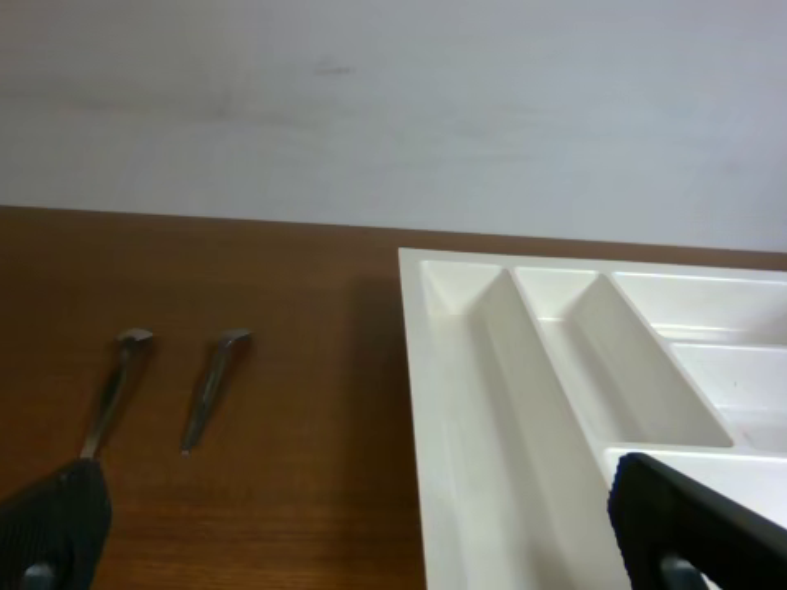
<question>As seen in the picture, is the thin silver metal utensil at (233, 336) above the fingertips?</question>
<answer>yes</answer>
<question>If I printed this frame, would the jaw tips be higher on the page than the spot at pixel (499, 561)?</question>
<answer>yes</answer>
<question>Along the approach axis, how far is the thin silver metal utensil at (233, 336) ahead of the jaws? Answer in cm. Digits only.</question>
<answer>29.1</answer>
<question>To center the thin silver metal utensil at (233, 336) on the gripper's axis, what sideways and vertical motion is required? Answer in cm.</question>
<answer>10.3 to the left; 14.1 down</answer>
